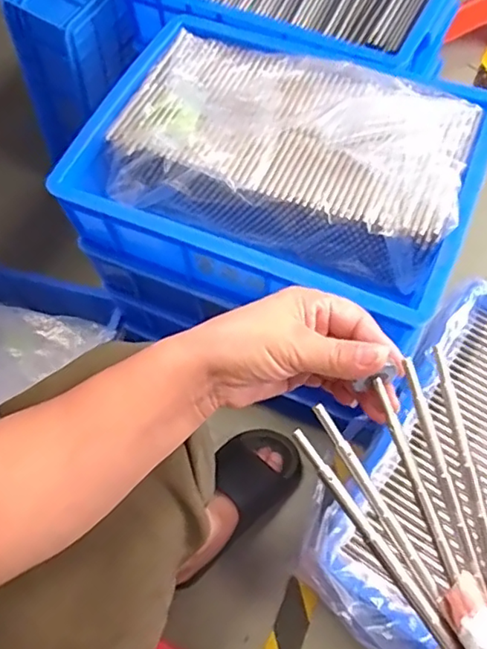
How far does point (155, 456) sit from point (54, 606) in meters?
0.129

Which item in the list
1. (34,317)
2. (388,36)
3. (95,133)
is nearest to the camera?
(95,133)

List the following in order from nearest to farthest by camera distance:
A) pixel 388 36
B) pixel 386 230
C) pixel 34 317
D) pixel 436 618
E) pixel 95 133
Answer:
pixel 436 618 < pixel 386 230 < pixel 95 133 < pixel 388 36 < pixel 34 317

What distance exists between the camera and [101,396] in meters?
0.352

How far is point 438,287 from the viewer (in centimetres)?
50.3

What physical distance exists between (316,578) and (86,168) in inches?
19.77

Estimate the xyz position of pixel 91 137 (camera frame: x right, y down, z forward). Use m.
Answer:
(-0.165, -0.203, 0.603)

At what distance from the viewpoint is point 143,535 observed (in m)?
0.426

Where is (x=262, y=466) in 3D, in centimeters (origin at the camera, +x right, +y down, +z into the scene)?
(2.6, 19.4, 78.5)

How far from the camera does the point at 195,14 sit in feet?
2.324

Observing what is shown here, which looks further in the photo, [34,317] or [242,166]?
[34,317]

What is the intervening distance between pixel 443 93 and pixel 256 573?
2.108 ft

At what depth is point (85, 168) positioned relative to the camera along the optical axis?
0.608 m

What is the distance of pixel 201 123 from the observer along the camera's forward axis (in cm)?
60.7

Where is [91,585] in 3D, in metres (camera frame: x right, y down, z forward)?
(-0.107, 0.184, 0.406)

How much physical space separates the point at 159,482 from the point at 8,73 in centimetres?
111.1

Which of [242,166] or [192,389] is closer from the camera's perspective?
[192,389]

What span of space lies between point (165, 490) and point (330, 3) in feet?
2.321

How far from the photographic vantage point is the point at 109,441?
34.2 centimetres

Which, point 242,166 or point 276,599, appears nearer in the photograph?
point 242,166

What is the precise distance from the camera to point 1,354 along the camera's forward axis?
82.1cm

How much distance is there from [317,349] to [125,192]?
37.4 cm

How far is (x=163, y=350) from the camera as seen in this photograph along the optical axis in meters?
0.356
